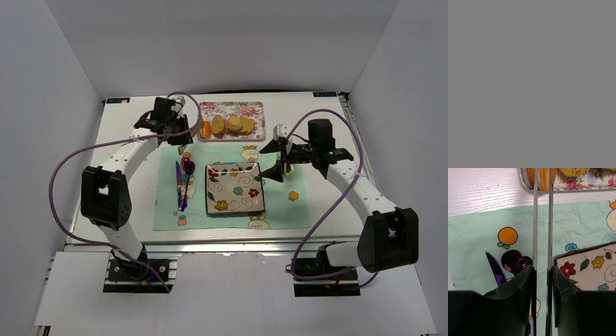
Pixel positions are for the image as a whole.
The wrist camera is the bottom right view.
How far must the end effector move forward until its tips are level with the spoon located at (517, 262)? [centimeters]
6.2
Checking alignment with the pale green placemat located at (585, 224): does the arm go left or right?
right
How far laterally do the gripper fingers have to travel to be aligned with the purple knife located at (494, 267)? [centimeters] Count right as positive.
-9.6
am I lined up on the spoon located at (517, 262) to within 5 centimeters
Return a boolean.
False
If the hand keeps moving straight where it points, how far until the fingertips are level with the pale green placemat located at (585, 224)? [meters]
0.157
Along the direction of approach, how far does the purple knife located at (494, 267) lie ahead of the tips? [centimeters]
6.0
